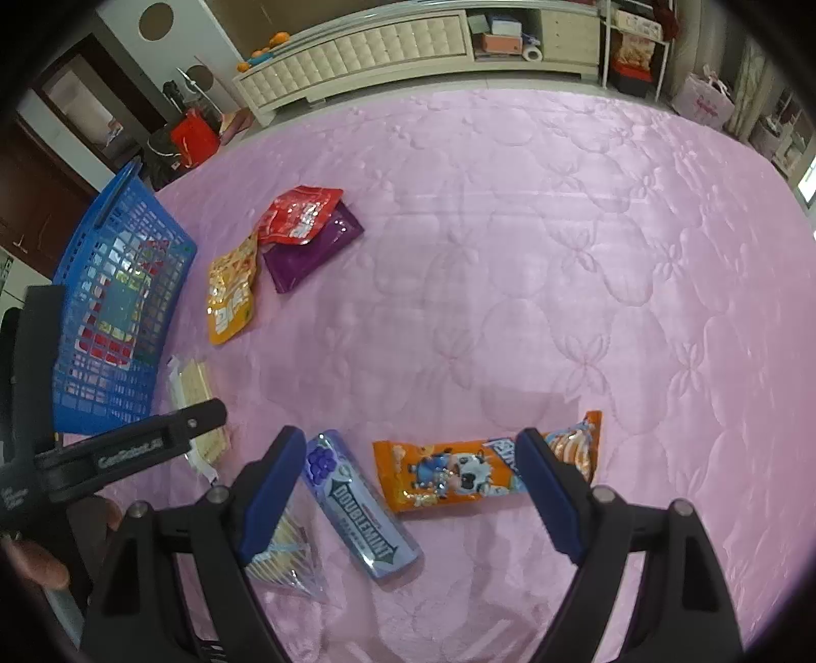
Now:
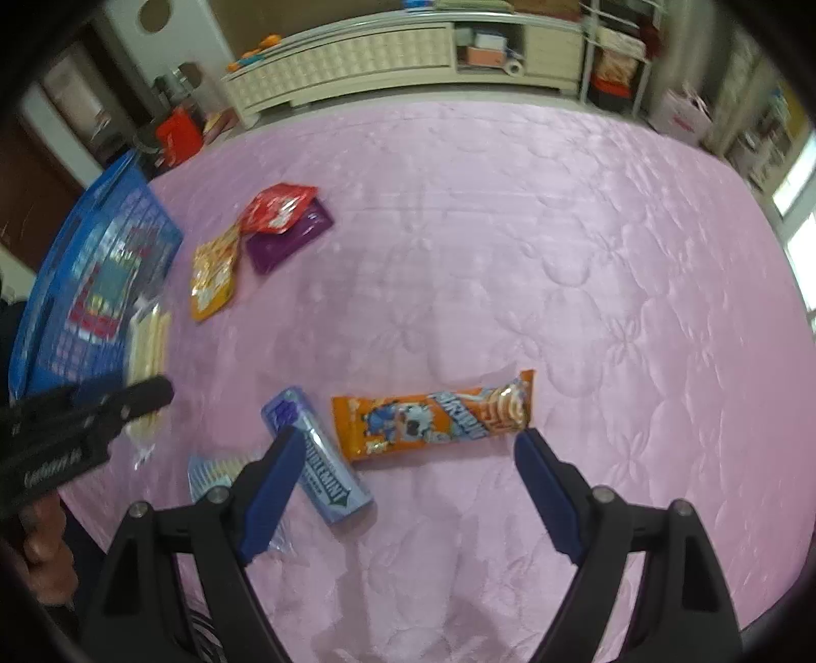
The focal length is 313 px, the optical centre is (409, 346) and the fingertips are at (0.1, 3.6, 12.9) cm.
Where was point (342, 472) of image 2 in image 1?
[387, 526]
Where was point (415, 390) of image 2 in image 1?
[469, 436]
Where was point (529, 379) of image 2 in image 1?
[596, 421]
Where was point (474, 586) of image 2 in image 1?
[522, 631]
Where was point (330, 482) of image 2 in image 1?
[374, 538]
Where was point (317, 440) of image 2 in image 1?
[359, 494]
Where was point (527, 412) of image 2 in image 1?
[592, 460]
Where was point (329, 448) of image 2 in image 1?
[372, 500]
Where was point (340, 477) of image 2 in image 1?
[386, 533]
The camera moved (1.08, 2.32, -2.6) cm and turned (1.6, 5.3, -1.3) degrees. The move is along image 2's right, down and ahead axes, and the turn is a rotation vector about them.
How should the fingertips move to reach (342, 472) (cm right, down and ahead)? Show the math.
In image 1: (387, 526)
Lens distortion: too large to triangulate
Estimated depth ~ 15.0 cm
Right of the camera ~ -3.4 cm
Down from the camera ~ 6.5 cm
From the fingertips = (right, down, depth) - fingertips = (-3.4, 6.5, 15.0) - (0.1, 3.6, 12.9) = (-3.5, 2.9, 2.1) cm
Between the fingers? no
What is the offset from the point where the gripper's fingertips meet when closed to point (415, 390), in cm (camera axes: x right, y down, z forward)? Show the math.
In image 1: (469, 436)
Lens distortion: small
Without the rotation = (469, 436) rotated by (-1.6, -5.3, 1.3) degrees = (438, 445)
Shift in y = 445 - 390 = 55 px
Pixels from centre = 445 - 346 = 99 px
Depth = (focal length * move down - pixels from centre * move ahead) / shift = (313 * 2.32 - 99 * (-2.6)) / 55 = (726.16 - (-257.4)) / 55 = 983.56 / 55 = 17.9 cm
Right of the camera = (x - centre x) * depth / focal length = (415 - 409) * 17.9 / 313 = 0.3 cm
Down from the camera = (y - centre y) * depth / focal length = (390 - 346) * 17.9 / 313 = 2.5 cm
From the fingertips = (right, down, depth) - fingertips = (0.3, 2.5, 17.9) - (0.1, 3.6, 12.9) = (0.2, -1.1, 5.0) cm
Between the fingers? no
